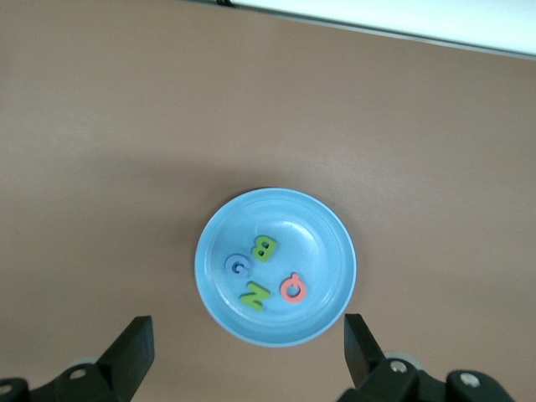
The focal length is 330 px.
Operator: Determine the left-right offset of the blue plate seen at (276, 264) from the fingertips. Reply in plain English.
Robot: 0.9 inches to the right to line up with the blue plate seen at (276, 264).
Operator: Could you estimate how far the blue plate seen at (276, 264) is from the camera? Reply in plain English.
Robot: 16.4 inches, roughly.
